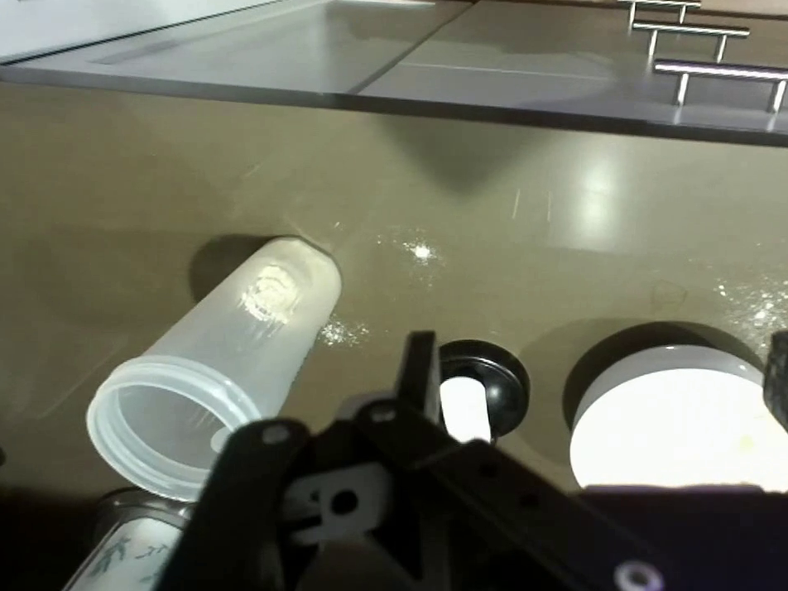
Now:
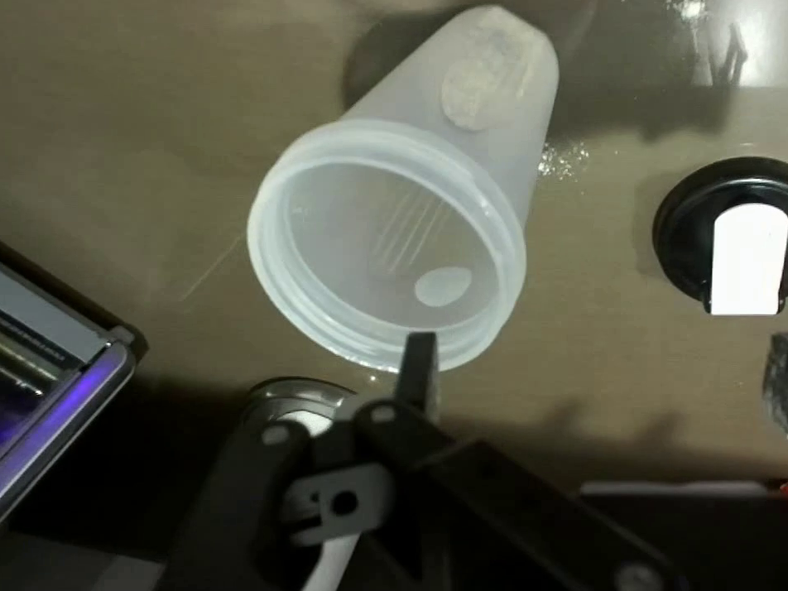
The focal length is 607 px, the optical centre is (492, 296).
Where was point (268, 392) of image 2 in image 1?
[116, 501]
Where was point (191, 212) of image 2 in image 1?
[60, 351]
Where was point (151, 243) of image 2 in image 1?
[21, 373]
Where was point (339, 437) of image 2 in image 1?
on the gripper
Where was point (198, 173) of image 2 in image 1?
[69, 323]
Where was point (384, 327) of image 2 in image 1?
[183, 469]
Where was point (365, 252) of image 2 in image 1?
[176, 417]
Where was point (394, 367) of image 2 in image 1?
[184, 497]
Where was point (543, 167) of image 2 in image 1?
[337, 337]
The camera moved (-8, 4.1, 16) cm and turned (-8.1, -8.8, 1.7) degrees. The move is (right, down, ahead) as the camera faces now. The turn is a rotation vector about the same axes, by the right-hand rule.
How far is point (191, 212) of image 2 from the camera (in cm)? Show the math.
Match in image 1: (60, 351)
Lens distortion: small
Corrected for the turn = (60, 351) rotated by (8.1, 8.8, -1.7) degrees = (189, 274)
Parallax in y = 274 - 212 = 62 px
Pixels from centre = 274 - 296 = -22 px
Depth = (focal length × move down - pixels from centre × move ahead) / parallax = (607 × 4.1 - (-22) × 16) / 62 = (2488.7 - (-352)) / 62 = 2840.7 / 62 = 45.8 cm
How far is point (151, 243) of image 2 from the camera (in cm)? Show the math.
Match in image 1: (21, 373)
Lens distortion: small
Corrected for the turn = (21, 373) rotated by (8.1, 8.8, -1.7) degrees = (160, 295)
Parallax in y = 295 - 243 = 52 px
Pixels from centre = 295 - 296 = -1 px
Depth = (focal length × move down - pixels from centre × move ahead) / parallax = (607 × 4.1 - (-1) × 16) / 52 = (2488.7 - (-16)) / 52 = 2504.7 / 52 = 48.2 cm
